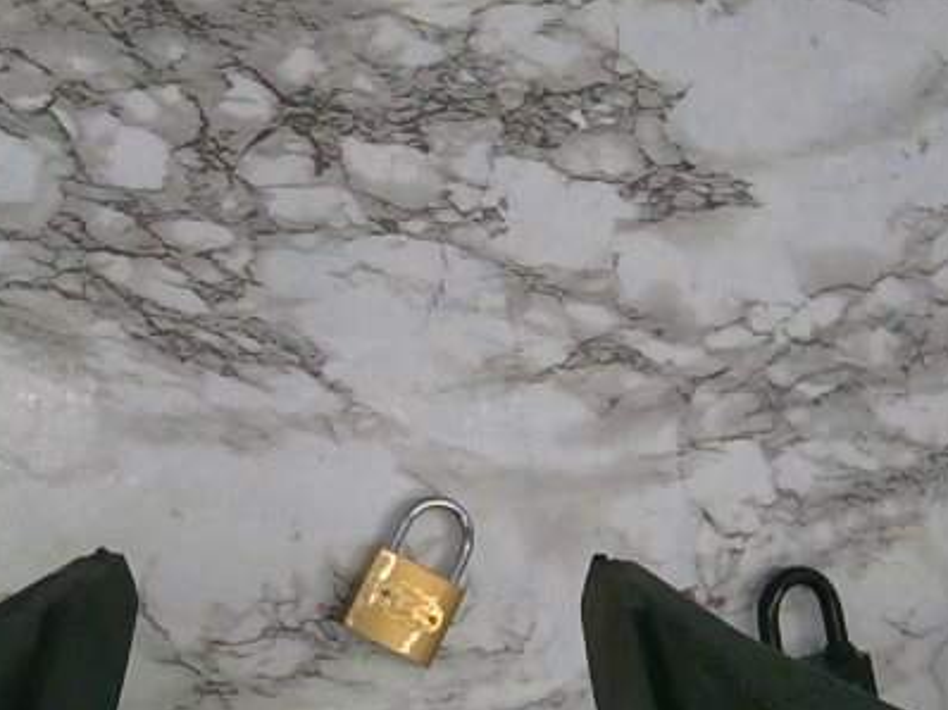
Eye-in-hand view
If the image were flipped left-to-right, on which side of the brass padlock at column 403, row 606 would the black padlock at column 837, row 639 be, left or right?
left
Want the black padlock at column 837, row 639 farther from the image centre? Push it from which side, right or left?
left
